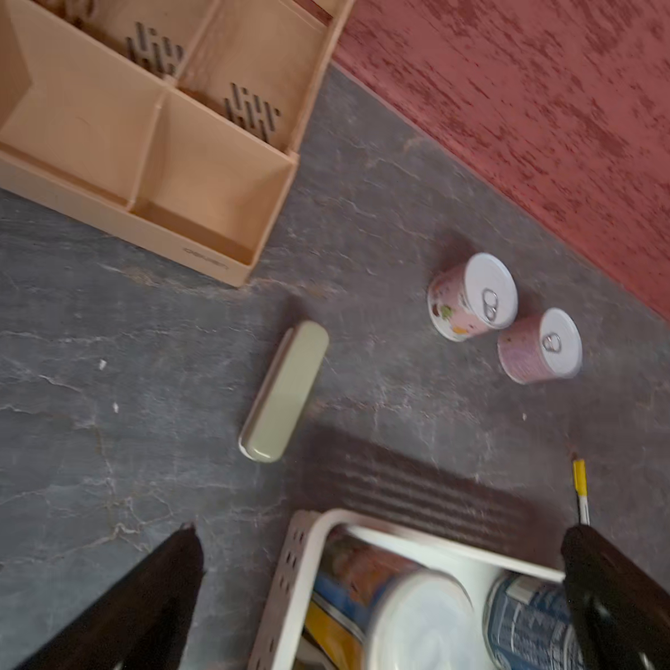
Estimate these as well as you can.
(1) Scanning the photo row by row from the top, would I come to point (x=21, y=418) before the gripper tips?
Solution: Yes.
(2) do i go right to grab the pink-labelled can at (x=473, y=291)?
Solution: yes
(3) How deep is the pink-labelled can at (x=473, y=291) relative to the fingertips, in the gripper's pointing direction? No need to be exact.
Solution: Around 29 centimeters to go.
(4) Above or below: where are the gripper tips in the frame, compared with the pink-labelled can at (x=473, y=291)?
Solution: In the frame, the gripper tips are below the pink-labelled can at (x=473, y=291).
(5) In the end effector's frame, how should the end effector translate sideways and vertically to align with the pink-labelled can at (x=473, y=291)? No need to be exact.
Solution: You'd move 9 centimeters right and 5 centimeters down.
